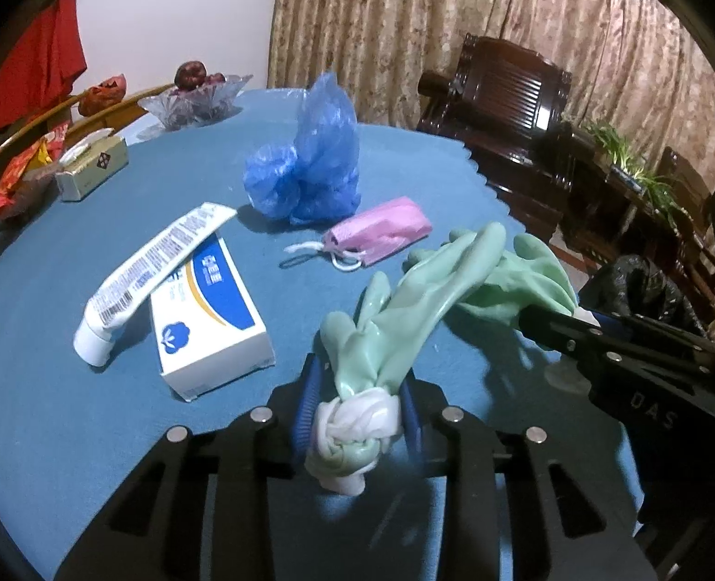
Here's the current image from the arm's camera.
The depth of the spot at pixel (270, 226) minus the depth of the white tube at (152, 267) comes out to 87 mm.
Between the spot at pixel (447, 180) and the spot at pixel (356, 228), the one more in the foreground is the spot at pixel (356, 228).
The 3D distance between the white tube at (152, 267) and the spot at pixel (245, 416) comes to 120 mm.
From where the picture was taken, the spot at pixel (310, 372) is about 101 mm away.
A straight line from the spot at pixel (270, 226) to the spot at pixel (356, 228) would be 78 mm long.
